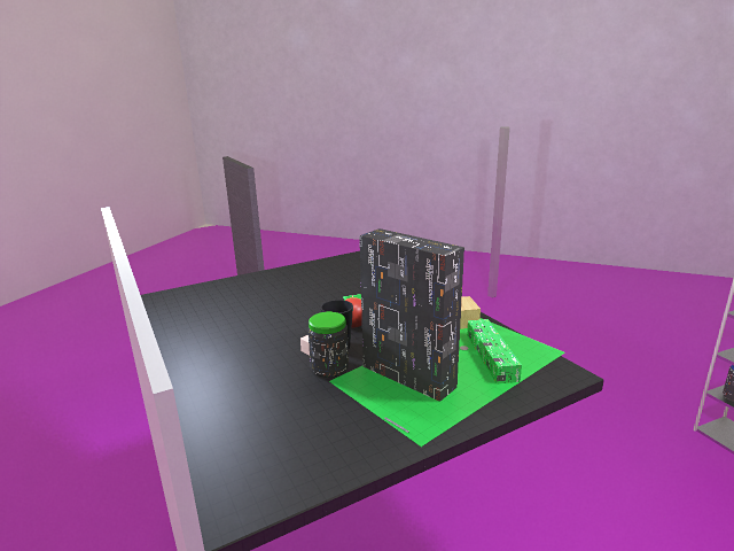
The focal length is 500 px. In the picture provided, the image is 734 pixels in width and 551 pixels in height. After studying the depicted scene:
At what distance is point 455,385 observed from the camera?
95.8cm

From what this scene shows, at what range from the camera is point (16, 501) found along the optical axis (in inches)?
72.26

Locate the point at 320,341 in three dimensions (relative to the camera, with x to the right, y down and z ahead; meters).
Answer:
(-0.090, 0.128, 0.975)

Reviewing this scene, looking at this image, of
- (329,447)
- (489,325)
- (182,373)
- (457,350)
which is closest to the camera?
(329,447)

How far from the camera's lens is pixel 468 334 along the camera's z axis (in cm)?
114.3

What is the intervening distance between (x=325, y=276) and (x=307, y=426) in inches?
27.85

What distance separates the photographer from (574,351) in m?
2.73

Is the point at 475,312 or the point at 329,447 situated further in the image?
the point at 475,312

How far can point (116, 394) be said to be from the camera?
8.039 ft

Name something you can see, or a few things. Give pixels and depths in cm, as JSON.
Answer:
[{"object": "jar", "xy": [328, 343], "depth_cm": 97.5}, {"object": "box", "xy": [412, 310], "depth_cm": 90.4}]

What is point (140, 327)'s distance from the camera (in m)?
0.67

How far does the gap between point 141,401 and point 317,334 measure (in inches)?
70.39

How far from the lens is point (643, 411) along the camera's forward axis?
2.24 m

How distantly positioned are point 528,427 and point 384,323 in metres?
1.47

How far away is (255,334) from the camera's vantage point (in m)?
1.19

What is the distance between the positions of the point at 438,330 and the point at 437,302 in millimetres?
52

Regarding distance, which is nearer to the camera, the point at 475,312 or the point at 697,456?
the point at 475,312

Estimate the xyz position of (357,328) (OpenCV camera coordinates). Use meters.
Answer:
(-0.023, 0.128, 1.202)
